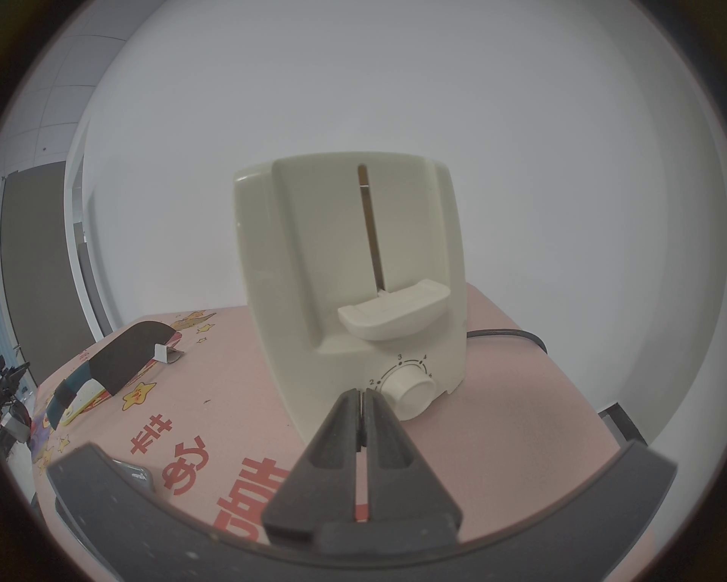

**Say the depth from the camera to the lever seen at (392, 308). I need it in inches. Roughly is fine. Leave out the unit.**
3

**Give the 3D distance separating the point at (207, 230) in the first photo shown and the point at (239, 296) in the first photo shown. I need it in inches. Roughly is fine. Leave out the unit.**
7

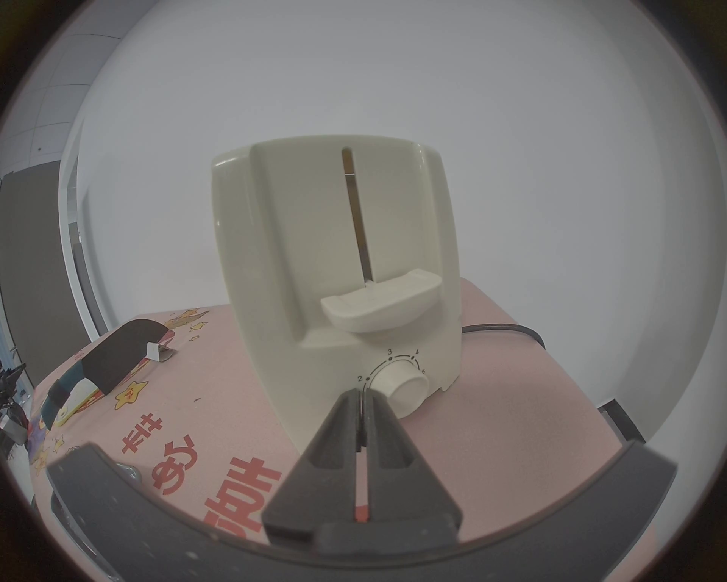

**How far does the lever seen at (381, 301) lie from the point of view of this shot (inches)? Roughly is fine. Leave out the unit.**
3

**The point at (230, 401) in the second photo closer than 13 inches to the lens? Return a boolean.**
true

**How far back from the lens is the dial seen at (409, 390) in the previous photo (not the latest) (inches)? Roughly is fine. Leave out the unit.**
4

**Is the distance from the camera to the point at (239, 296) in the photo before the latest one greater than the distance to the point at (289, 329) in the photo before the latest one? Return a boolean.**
true

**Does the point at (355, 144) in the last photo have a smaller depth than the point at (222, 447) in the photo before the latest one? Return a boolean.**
true

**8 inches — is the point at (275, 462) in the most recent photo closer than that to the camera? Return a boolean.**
true

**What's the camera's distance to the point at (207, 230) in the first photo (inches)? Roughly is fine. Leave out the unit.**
15

